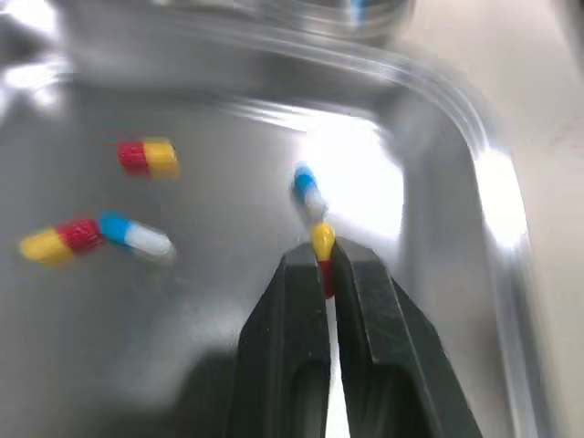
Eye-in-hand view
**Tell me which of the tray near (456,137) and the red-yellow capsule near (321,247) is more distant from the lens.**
tray

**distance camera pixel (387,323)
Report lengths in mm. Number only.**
63

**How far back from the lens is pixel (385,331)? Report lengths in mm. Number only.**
62

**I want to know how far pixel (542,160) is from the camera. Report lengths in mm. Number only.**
153

